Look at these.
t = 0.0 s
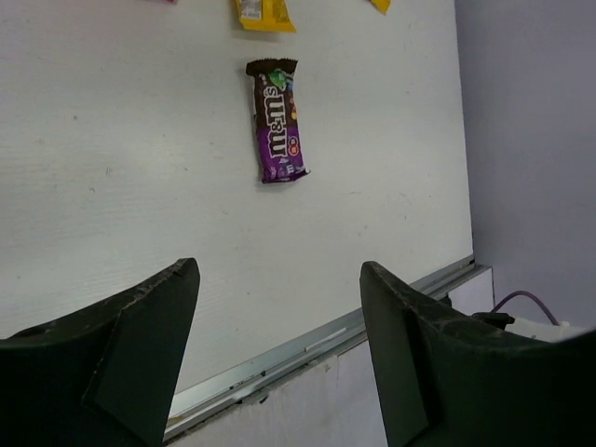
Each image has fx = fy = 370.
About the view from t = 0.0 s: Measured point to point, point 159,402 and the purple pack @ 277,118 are 31.7 centimetres apart.
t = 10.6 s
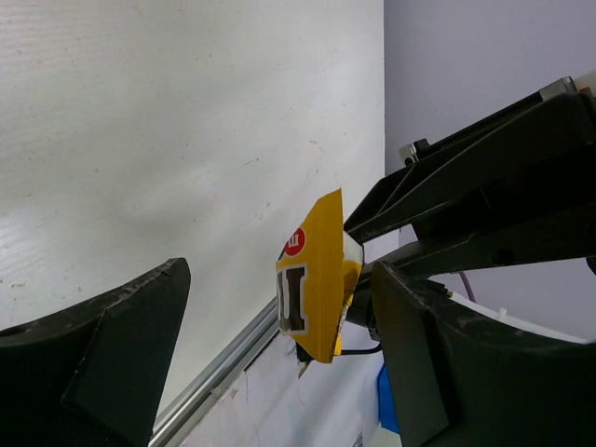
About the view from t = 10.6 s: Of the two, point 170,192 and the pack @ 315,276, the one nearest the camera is the pack @ 315,276.
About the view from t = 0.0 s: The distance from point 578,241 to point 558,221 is 4.8 centimetres.
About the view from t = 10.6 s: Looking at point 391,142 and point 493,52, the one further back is point 391,142.
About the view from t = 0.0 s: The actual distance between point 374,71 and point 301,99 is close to 15.9 centimetres.
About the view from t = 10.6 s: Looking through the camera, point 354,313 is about 47.9 centimetres away.
